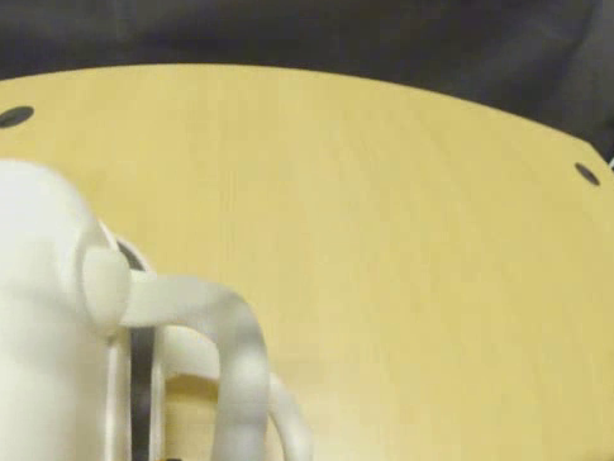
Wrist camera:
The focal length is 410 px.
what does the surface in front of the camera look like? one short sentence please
it's a light wood-coloured tabletop with a curved far edge.
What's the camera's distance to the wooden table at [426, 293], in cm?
37.2 cm
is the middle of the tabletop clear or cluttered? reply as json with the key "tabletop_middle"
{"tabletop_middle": "clear"}
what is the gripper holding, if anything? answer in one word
nothing
